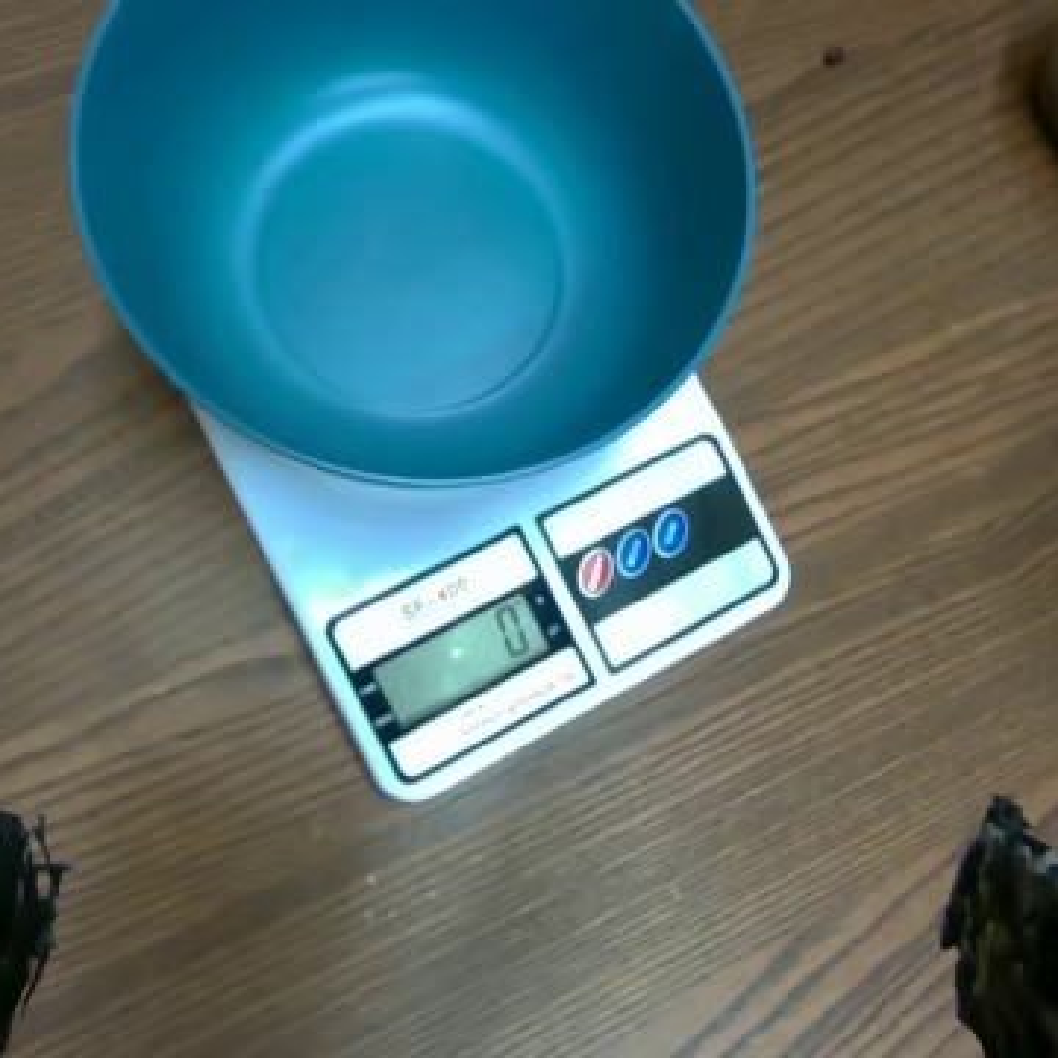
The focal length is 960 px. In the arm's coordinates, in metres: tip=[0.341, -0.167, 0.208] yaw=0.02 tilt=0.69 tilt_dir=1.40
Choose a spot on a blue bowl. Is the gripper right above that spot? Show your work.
Blue bowl: at (418, 189)
Spot straight below the gripper: (400, 786)
Offset right in the image: about -0.002 m
Offset up in the image: about 0.181 m
Image right, in the arm's axes = (cos(yaw), sin(yaw)) = (cos(0.02), sin(0.02)) = (1.000, 0.020)
Image up, in the arm's axes = (-sin(yaw), cos(yaw)) = (-0.020, 1.000)
Move = offset right * image right + offset up * image up = -0.002 * (1.000, 0.020) + 0.181 * (-0.020, 1.000) = (-0.006, 0.181) m
New position = tip + move = (0.341, -0.167) + (-0.006, 0.181) = (0.335, 0.014) m
Length of the move = sqrt((-0.006)^2 + 0.181^2) = 0.181 m
Lined up (within 0.02 m)? 0.181 >= 0.02, so no
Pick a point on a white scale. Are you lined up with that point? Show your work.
White scale: at (495, 601)
Spot straight below the gripper: (400, 786)
Offset right in the image: about 0.027 m
Offset up in the image: about 0.056 m
Image right, in the arm's axes = (cos(yaw), sin(yaw)) = (cos(0.02), sin(0.02)) = (1.000, 0.020)
Image up, in the arm's axes = (-sin(yaw), cos(yaw)) = (-0.020, 1.000)
Move = offset right * image right + offset up * image up = 0.027 * (1.000, 0.020) + 0.056 * (-0.020, 1.000) = (0.026, 0.057) m
New position = tip + move = (0.341, -0.167) + (0.026, 0.057) = (0.367, -0.110) m
Length of the move = sqrt(0.026^2 + 0.057^2) = 0.063 m
Lined up (within 0.02 m)? 0.063 >= 0.02, so no
